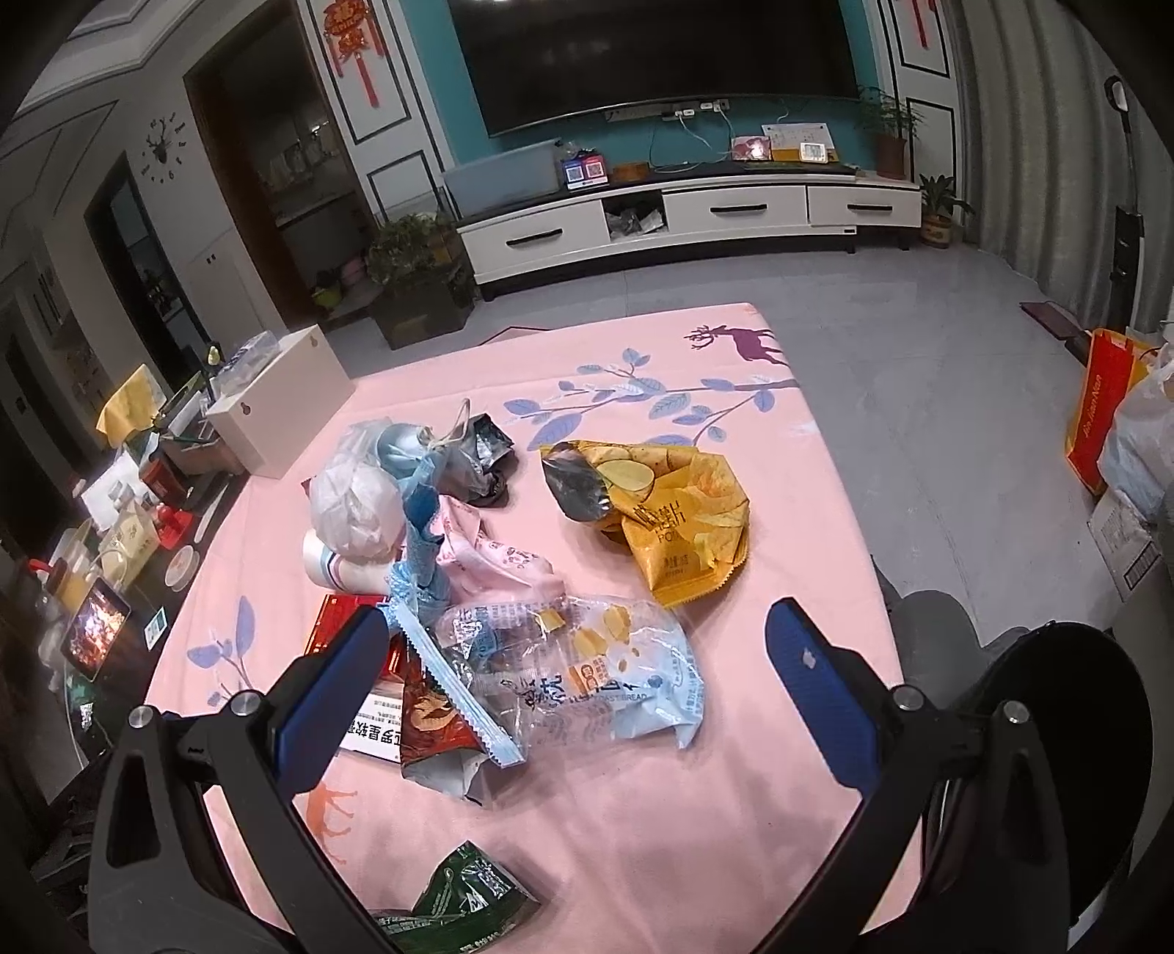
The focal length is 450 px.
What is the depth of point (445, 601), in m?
0.249
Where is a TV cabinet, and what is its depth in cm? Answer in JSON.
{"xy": [690, 213], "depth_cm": 155.3}
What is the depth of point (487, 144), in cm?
160.8
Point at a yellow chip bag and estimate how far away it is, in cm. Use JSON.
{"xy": [676, 522], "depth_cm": 24.3}
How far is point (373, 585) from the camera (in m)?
0.297
